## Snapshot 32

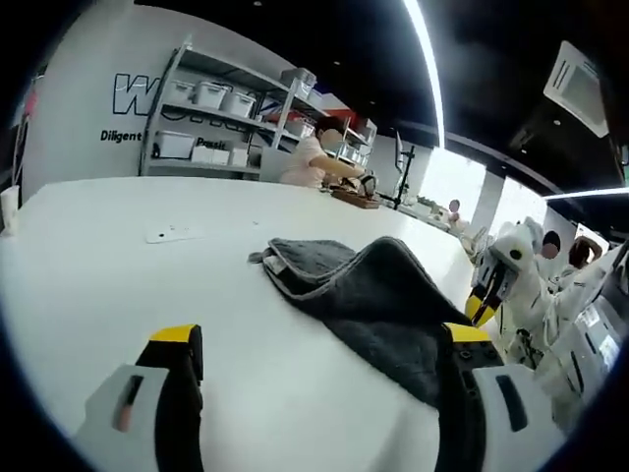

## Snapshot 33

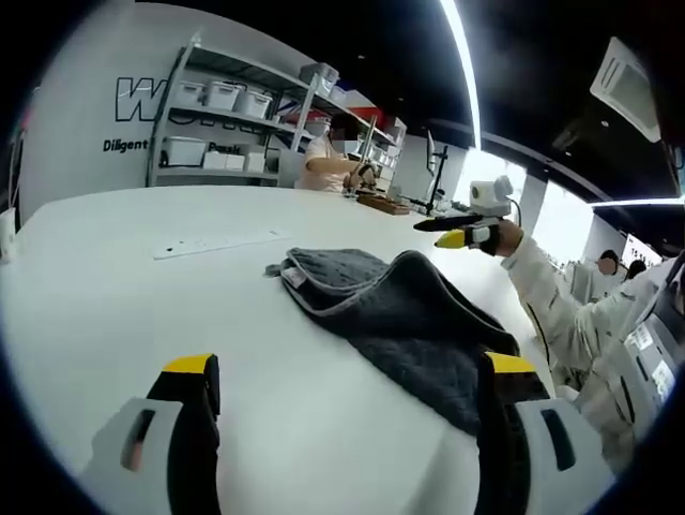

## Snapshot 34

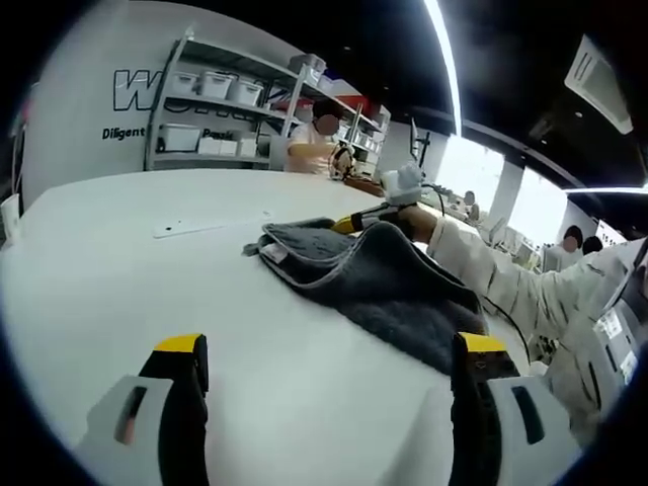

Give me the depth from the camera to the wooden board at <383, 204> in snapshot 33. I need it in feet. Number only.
4.2
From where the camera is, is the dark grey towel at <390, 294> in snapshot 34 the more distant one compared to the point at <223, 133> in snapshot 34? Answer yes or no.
no
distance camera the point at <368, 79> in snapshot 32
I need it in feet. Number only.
9.5
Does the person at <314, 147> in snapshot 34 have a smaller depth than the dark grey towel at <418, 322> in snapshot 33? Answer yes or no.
no
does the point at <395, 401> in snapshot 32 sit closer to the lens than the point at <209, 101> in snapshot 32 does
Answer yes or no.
yes
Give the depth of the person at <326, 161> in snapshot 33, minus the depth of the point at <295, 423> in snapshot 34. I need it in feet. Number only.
3.8
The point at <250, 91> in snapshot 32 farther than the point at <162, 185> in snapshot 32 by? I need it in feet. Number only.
5.8
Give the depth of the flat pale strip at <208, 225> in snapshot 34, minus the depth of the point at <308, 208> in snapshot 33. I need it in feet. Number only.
-1.5
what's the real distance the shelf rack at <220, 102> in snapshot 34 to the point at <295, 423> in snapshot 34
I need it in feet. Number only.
7.3
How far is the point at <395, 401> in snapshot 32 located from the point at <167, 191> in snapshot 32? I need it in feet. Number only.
2.4
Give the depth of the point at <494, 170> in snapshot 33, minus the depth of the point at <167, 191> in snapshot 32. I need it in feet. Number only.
12.9
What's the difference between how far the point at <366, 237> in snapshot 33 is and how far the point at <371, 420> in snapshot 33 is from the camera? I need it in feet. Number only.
1.6
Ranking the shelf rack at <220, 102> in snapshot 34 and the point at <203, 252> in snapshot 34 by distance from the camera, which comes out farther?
shelf rack at <220, 102> in snapshot 34
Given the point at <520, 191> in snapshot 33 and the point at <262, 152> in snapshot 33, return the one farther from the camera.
point at <520, 191> in snapshot 33
